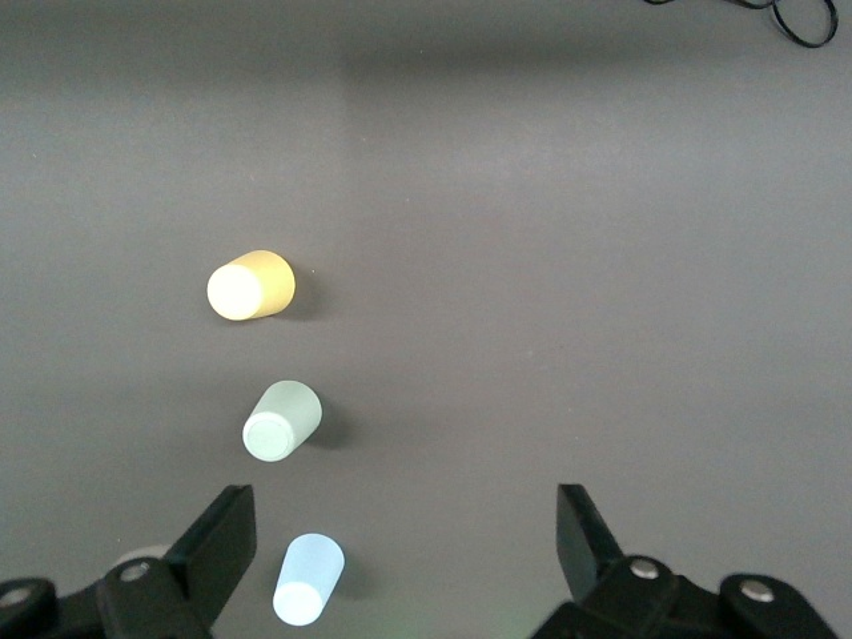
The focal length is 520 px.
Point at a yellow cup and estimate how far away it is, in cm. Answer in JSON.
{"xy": [253, 286], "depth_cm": 51.7}
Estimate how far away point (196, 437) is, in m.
0.641
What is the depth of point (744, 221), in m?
0.577
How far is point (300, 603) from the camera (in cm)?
58.2
